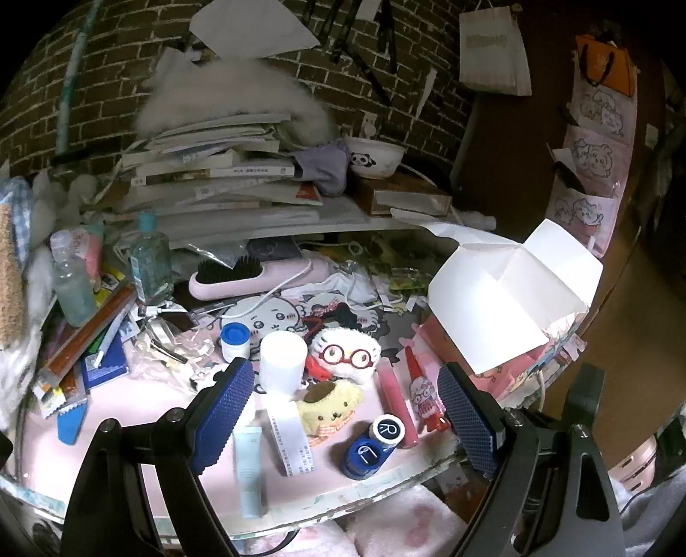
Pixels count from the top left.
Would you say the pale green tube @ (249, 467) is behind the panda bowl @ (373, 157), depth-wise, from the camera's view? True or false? False
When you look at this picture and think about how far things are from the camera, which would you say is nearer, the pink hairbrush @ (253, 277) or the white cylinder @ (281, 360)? The white cylinder
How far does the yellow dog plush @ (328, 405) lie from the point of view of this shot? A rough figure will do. 20 cm
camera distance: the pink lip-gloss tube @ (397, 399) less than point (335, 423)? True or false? False
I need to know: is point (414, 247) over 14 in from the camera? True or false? True
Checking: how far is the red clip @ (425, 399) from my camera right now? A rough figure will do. 24 cm
